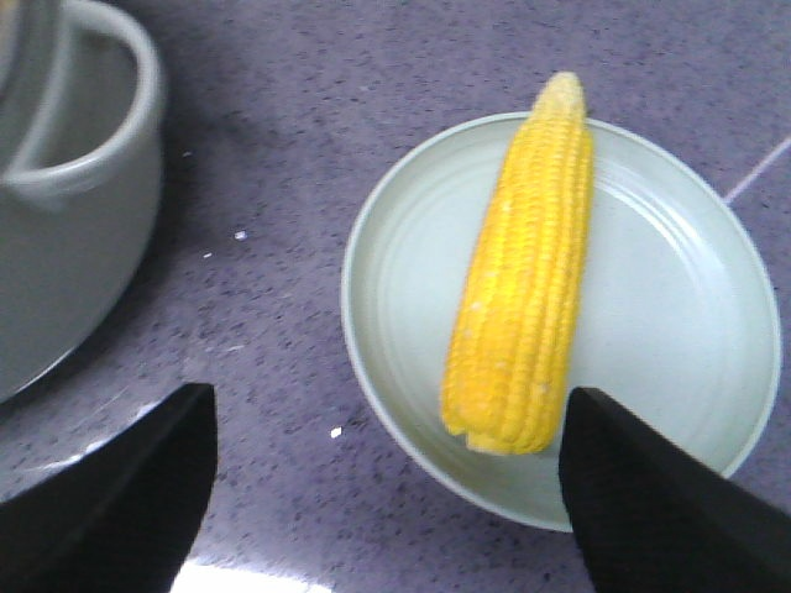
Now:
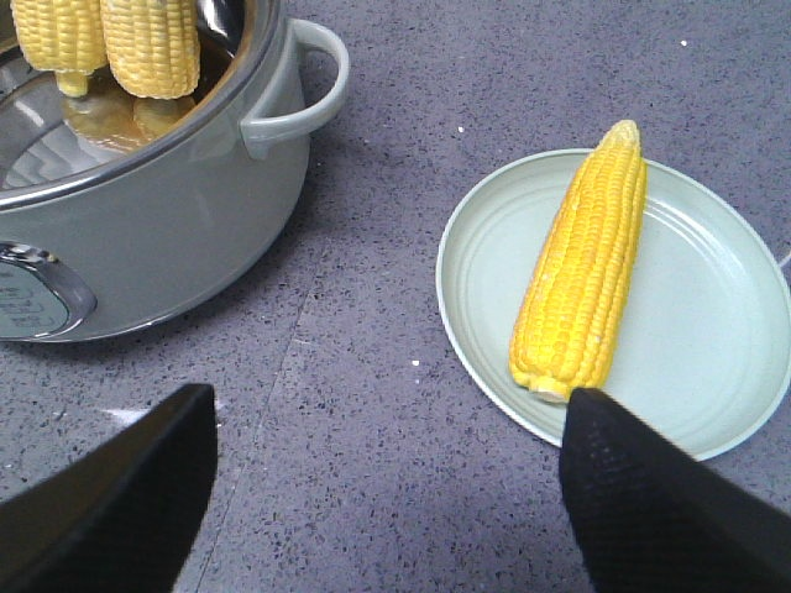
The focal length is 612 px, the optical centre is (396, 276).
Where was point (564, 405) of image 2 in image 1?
[507, 451]
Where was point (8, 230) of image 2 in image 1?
out of view
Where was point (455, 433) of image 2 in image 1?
[385, 492]
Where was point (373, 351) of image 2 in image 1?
[280, 399]
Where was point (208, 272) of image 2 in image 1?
[37, 355]
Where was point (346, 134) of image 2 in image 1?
[218, 108]
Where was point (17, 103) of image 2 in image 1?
out of view
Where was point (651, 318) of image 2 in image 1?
[605, 322]
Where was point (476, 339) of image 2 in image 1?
[400, 377]
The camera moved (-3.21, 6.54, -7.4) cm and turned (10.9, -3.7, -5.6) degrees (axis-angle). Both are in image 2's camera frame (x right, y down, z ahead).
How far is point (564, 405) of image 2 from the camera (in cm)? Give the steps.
In image 1: (507, 451)
Lens distortion: small
With the camera's turn undone = (507, 451) rotated by (-10.9, 3.7, 5.6) degrees = (534, 603)
Shift in y = 603 - 405 = 198 px
Pixels from centre = 603 - 276 = 327 px
Depth = (focal length * move down - pixels from centre * move ahead) / shift = (612 * 6.54 - 327 * (-7.4)) / 198 = (4002.48 - (-2419.8)) / 198 = 6422.28 / 198 = 32.4 cm
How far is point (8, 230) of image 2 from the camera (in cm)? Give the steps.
In image 1: out of view, so can't triangulate
Depth ~ 23.9 cm
